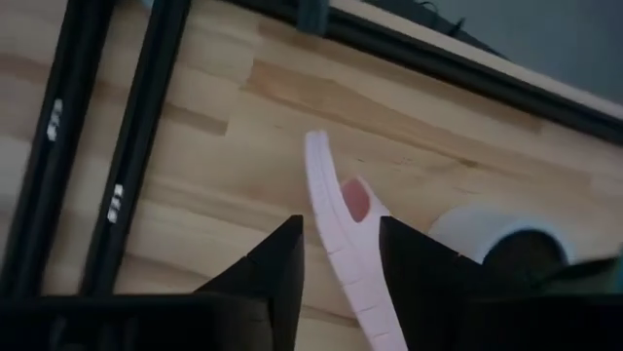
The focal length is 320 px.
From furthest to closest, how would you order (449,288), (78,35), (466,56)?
(466,56) → (78,35) → (449,288)

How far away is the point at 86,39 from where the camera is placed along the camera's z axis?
240 millimetres

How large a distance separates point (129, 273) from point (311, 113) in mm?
210

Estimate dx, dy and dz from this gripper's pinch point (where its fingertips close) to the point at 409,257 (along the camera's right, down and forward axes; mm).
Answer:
(14, 1, -29)

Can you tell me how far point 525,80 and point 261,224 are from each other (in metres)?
0.28

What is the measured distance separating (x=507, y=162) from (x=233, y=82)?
279 mm

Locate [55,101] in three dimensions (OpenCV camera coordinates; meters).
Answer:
(-0.196, -0.058, 0.237)

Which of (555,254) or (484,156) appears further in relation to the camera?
(484,156)

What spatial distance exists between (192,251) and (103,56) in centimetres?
17.5

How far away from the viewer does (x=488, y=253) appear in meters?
0.24

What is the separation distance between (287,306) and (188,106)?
235 mm

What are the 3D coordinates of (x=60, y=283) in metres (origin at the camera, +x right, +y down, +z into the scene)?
(-0.205, 0.085, 0.252)

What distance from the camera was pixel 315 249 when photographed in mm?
293

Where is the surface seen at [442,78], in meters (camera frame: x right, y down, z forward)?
(0.123, -0.095, 0.299)

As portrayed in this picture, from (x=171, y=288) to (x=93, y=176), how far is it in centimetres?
11.3

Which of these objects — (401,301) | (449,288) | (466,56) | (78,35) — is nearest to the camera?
(449,288)

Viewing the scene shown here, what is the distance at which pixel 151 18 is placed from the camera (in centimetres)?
24.2

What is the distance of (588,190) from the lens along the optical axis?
1.105ft

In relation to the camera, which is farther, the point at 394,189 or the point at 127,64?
the point at 394,189

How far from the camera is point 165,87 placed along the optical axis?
10.09 inches

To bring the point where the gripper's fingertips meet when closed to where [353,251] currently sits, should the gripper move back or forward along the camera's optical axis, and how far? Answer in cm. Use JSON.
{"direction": "forward", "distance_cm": 8.6}

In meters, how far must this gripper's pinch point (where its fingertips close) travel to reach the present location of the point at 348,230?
0.09

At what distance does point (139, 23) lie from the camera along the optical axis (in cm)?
25.2

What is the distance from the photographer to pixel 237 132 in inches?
10.80

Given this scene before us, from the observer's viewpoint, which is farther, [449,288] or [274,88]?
[274,88]

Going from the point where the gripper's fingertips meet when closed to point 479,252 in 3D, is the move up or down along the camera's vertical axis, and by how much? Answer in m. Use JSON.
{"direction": "down", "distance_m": 0.037}

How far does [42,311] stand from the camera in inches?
1.38
